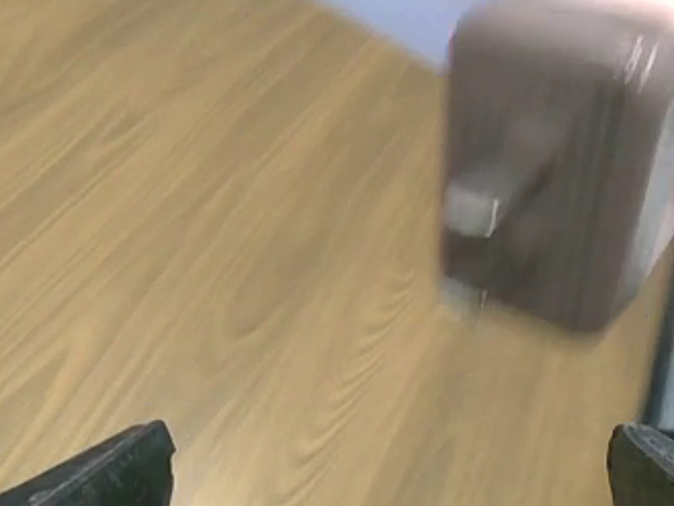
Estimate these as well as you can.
1. Determine whether point (459, 103) is positioned at a distance of less than 2.5 inches from the camera.
nope
2. depth of point (478, 171)
Measure in inches.
It's 4.0 inches away.
3. How far away does point (220, 345) sit from the point where this was shot? Measure in inches.
18.4 inches, roughly.
4. Say the depth of point (117, 132). Measure in inches.
It's 22.0 inches away.
